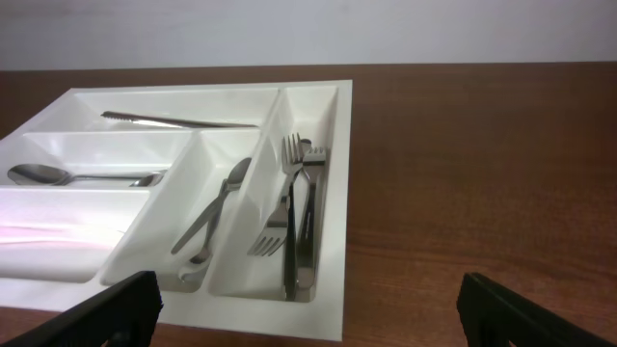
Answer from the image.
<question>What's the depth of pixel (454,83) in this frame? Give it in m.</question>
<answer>Close to 0.490 meters.</answer>
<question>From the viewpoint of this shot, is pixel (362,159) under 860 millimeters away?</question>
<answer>Yes</answer>
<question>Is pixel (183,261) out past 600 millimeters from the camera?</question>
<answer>No</answer>
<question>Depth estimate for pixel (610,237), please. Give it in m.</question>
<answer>Roughly 0.261 meters from the viewpoint.</answer>
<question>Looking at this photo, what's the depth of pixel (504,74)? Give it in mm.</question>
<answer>Roughly 499 millimeters from the viewpoint.</answer>
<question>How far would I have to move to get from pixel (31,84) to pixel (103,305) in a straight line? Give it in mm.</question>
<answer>Around 847 millimeters.</answer>
